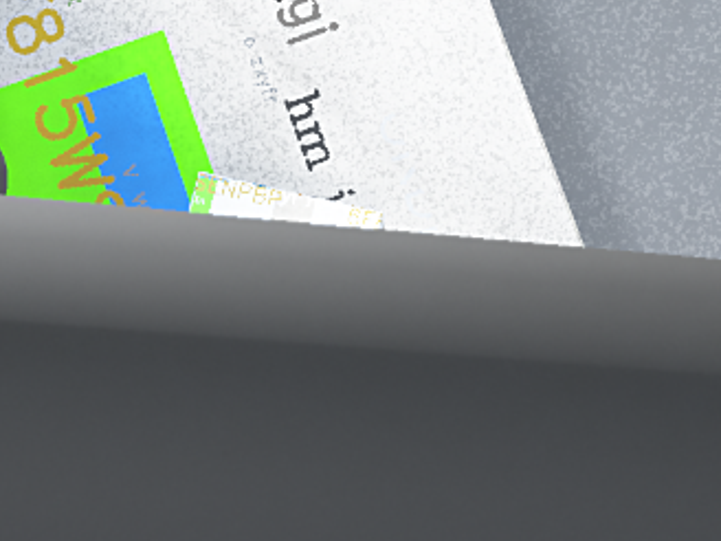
camera-to-surface at (121,480) distance (centimetres): 32.8
depth at the surface at (429,535) (centimetres): 34.4
depth at the surface at (631,108) (centimetres): 164.5
range to the surface at (315,526) (centimetres): 33.8
nearer the camera, the surface at (385,31) or the surface at (365,436): surface at (365,436)
